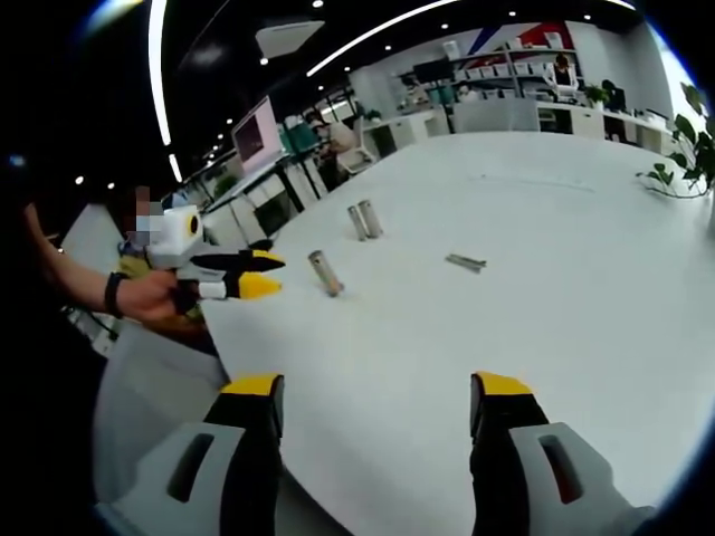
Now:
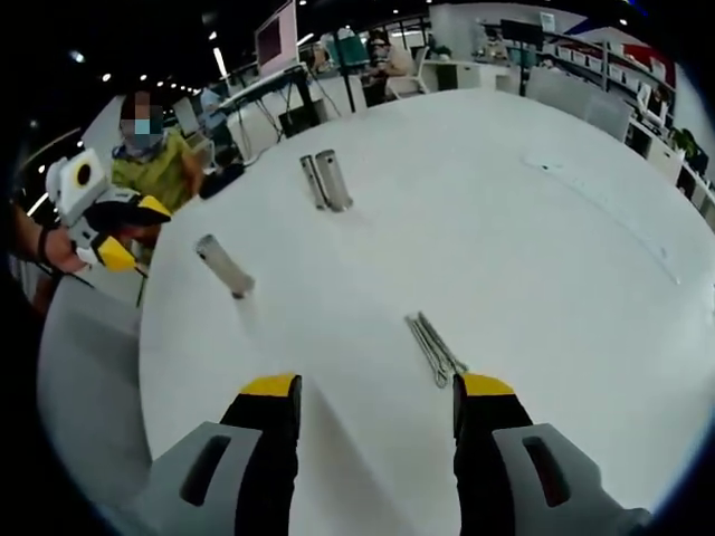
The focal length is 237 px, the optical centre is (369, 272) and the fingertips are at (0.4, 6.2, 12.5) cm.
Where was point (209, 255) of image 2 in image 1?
[320, 261]
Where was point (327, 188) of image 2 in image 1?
[367, 224]
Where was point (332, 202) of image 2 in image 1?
[371, 233]
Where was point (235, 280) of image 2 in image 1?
[333, 283]
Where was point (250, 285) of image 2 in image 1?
[342, 288]
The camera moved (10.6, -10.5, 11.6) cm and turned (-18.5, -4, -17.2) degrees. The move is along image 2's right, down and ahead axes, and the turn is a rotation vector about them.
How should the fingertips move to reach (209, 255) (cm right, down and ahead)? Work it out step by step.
Same point in image 1: (320, 261)
Lens distortion: too large to triangulate
Estimated depth ≈ 15.4 cm
Right of the camera ≈ -12.5 cm
Down from the camera ≈ -1.4 cm
Offset = (right, down, depth) - fingertips = (-12.5, -1.4, 15.4) - (0.4, 6.2, 12.5) = (-12.9, -7.6, 2.9) cm
Is that point where the fingertips would close? no
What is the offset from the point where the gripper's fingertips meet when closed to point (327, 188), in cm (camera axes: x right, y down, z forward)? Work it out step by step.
Same point in image 1: (367, 224)
Lens distortion: small
Corrected for the turn = (367, 224) rotated by (18.5, 4, 17.2) degrees = (413, 141)
Shift in x = 413 - 327 = 86 px
Pixels from centre = 413 - 369 = 44 px
Depth = (focal length · move right - pixels from centre · move ahead) / shift = (237 · 10.6 - 44 · 11.6) / 86 = (2512.2 - 510.4) / 86 = 2001.8 / 86 = 23.3 cm
Right of the camera ≈ -4.3 cm
Down from the camera ≈ -8.8 cm
Offset = (right, down, depth) - fingertips = (-4.3, -8.8, 23.3) - (0.4, 6.2, 12.5) = (-4.7, -15.0, 10.8) cm
Is that point where the fingertips would close? no
